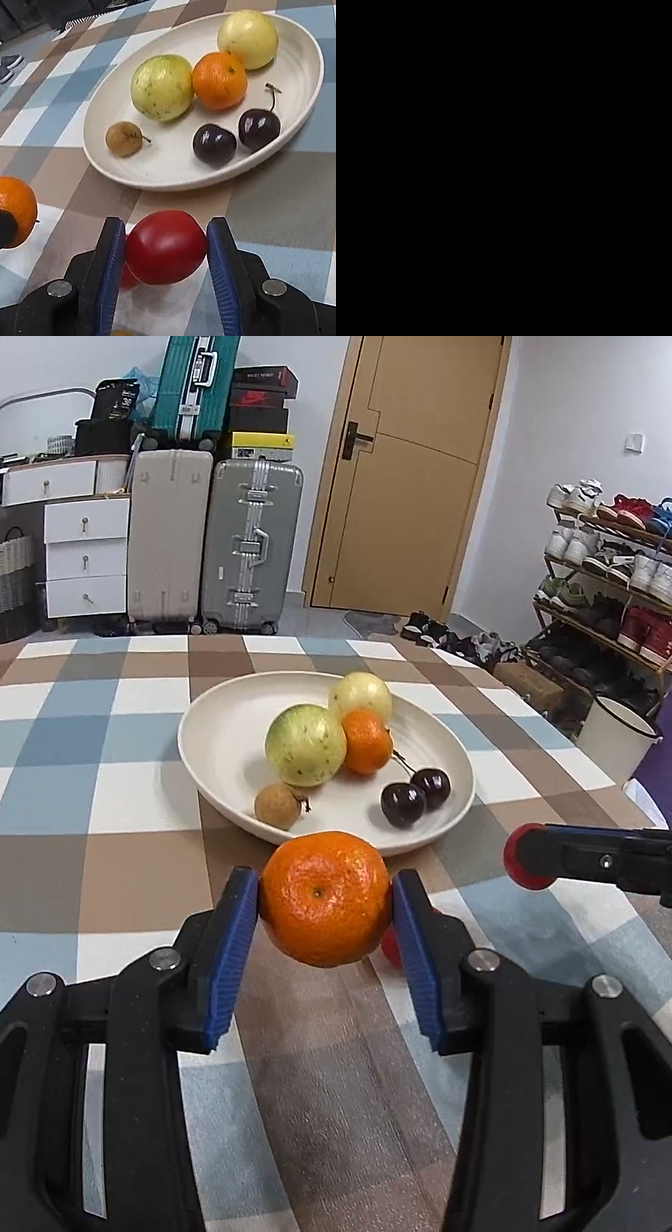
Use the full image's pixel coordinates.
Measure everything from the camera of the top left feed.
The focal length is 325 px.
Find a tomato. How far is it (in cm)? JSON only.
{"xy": [166, 247], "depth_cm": 11.9}
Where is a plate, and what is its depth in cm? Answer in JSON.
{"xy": [302, 79], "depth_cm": 24.1}
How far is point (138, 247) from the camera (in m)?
0.122
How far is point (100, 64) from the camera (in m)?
0.434
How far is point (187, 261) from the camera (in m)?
0.119
